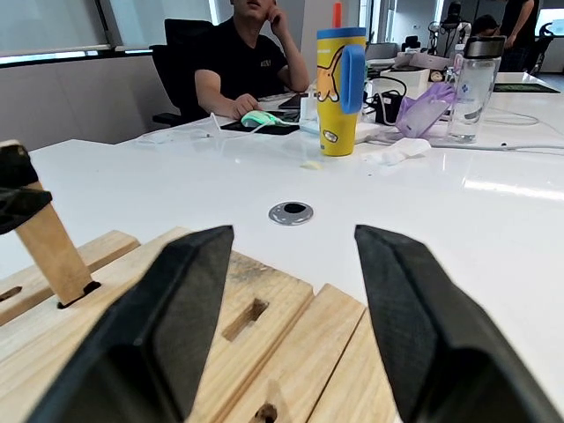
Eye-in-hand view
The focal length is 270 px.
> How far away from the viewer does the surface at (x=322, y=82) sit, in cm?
approx. 47.4 cm
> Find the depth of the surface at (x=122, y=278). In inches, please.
approx. 8.8 in
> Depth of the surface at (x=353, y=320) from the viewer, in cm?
approx. 18.0 cm
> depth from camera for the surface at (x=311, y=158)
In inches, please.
approx. 20.9 in
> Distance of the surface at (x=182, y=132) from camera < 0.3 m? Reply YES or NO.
NO
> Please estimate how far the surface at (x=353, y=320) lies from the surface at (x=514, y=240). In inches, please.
approx. 8.5 in
